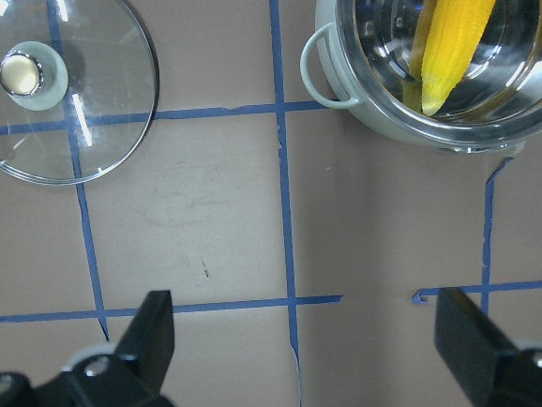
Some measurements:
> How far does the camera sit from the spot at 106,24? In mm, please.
469 mm
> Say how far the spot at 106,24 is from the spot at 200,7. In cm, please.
10.3 cm
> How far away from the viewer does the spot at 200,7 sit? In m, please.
0.465 m
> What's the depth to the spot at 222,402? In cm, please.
57.8 cm
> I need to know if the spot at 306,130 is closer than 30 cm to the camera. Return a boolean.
false
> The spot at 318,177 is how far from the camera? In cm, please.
50.8 cm
